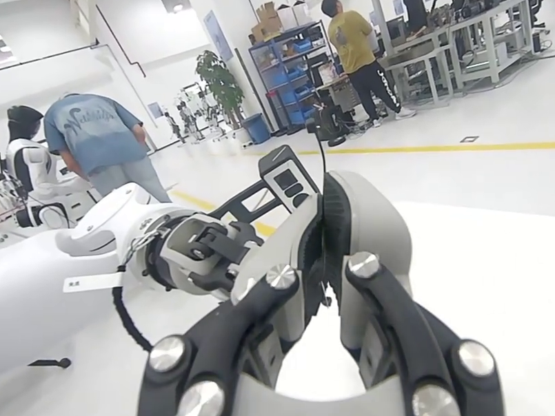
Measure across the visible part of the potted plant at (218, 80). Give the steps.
Real span ≈ 119.2 cm
Edges: (200, 54), (241, 113)
Span in the image = √((241 - 200)² + (113 - 54)²) = 72 px
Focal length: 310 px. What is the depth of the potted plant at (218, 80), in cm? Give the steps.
Distance from the camera = focal length · real span / span in the image = 310 · 119.2 / 72 = 513.2 cm
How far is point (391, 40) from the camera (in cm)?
413.2
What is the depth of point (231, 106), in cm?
551.0
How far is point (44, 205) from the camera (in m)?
2.350
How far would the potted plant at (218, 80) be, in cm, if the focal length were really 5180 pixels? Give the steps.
Distance from the camera = focal length · real span / span in the image = 5180 · 119.2 / 72 = 8575.8 cm
